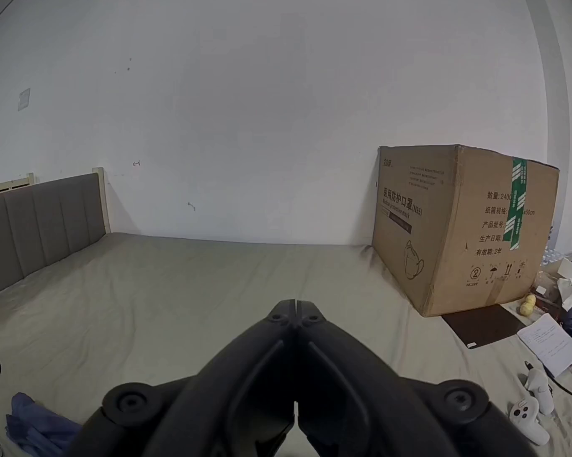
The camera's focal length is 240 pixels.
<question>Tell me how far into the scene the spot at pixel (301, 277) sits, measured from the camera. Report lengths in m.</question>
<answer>About 0.852 meters.</answer>
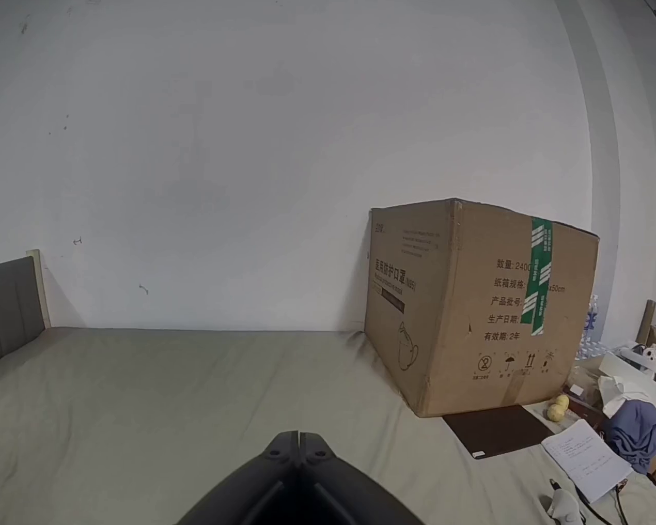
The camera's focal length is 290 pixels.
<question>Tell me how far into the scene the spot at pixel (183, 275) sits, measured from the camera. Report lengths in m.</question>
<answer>About 1.080 meters.</answer>
